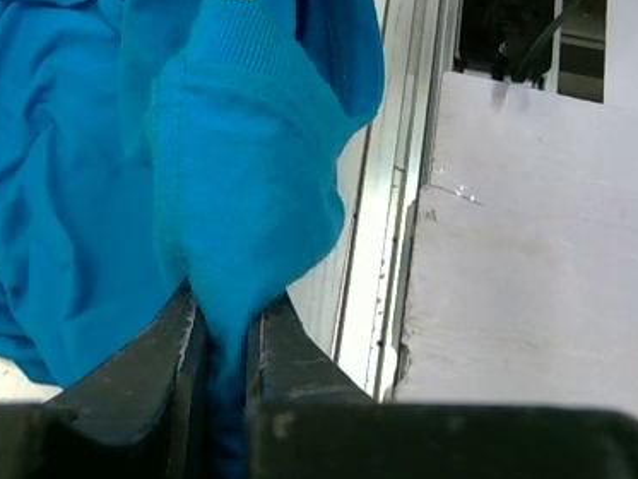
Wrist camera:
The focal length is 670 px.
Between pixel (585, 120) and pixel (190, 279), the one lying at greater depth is pixel (585, 120).
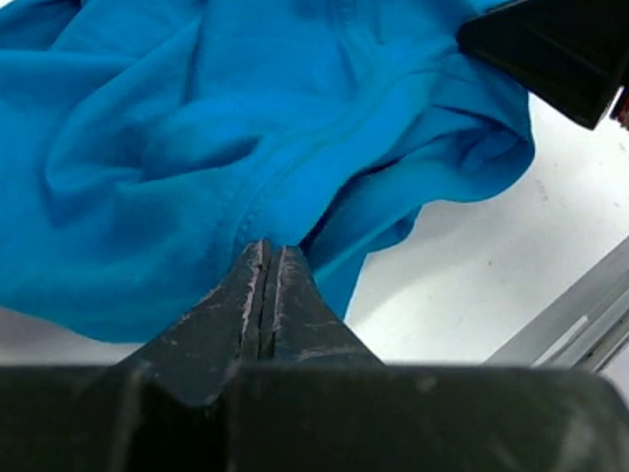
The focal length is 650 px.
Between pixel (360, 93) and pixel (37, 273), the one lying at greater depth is pixel (360, 93).
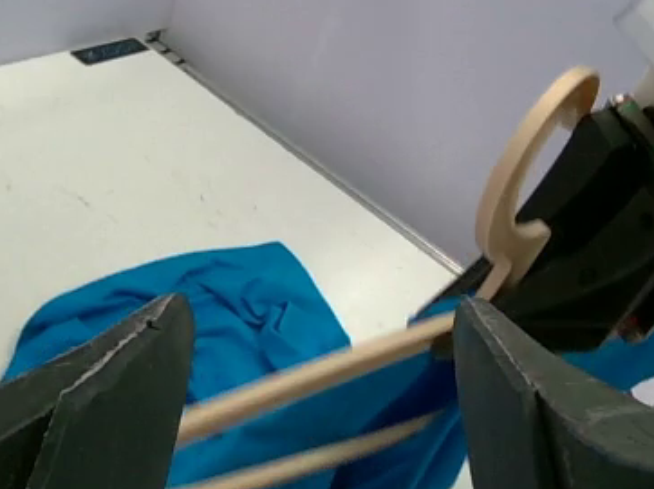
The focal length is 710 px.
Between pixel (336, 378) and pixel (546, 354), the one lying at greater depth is pixel (336, 378).
